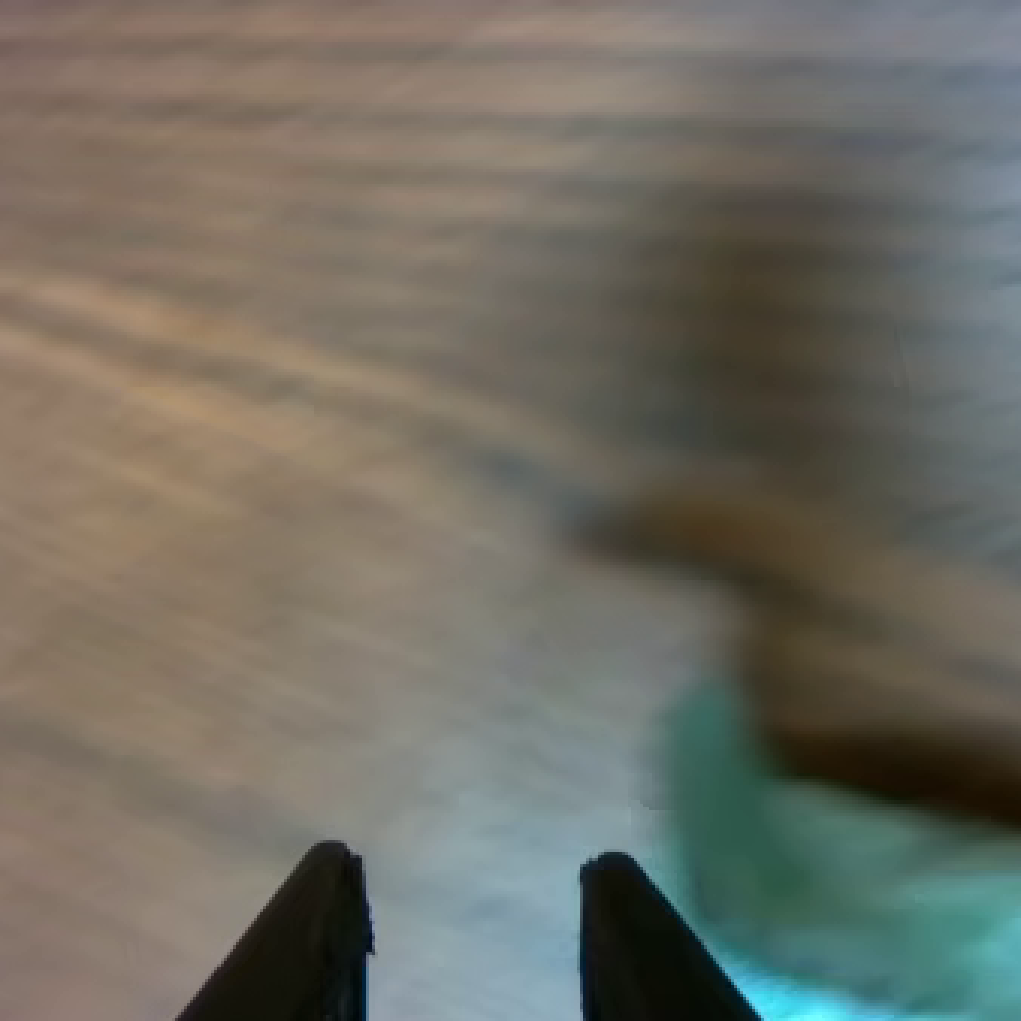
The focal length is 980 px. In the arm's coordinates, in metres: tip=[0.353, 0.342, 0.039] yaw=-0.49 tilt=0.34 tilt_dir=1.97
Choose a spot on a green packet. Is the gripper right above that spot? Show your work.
Green packet: at (962, 953)
Going straight down, the gripper lands at: (587, 721)
Error right in the picture ≈ 0.049 m
Error up in the picture ≈ -0.022 m
Picture right, in the arm's axes = (cos(yaw), sin(yaw)) = (cos(-0.49), sin(-0.49)) = (0.882, -0.471)
Picture up, in the arm's axes = (-sin(yaw), cos(yaw)) = (0.471, 0.882)
Move = error right × picture right + error up × picture up = 0.049 × (0.882, -0.471) + (-0.022) × (0.471, 0.882) = (0.033, -0.042) m
Goal = tip + move = (0.353, 0.342) + (0.033, -0.042) = (0.386, 0.300) m
Length of the move = √(0.033² + (-0.042)²) = 0.053 m
Lined up (within 0.02 m)? 0.053 ≥ 0.02, so no
